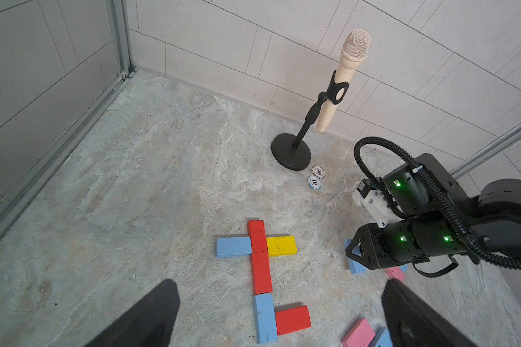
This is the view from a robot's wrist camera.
Is the target, the red block at pixel (x=293, y=319), left or right of where the fingers are? Format: JSON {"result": "right"}
Is the target, the pink block at pixel (x=361, y=334), left or right of where the fingers are? Format: JSON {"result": "right"}
Is the target, the light blue block at pixel (x=357, y=267), left or right of where the fingers are? Format: JSON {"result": "right"}
How far above or below the gripper's pointing line is the pink block at pixel (x=361, y=334) in the wrist camera image, in inches? Format: JSON Use signs: + is down. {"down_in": 12.8}
Suppose you drive the end effector forward by 3 inches. Would you still come up short of the red block at pixel (x=293, y=319)? Format: JSON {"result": true}
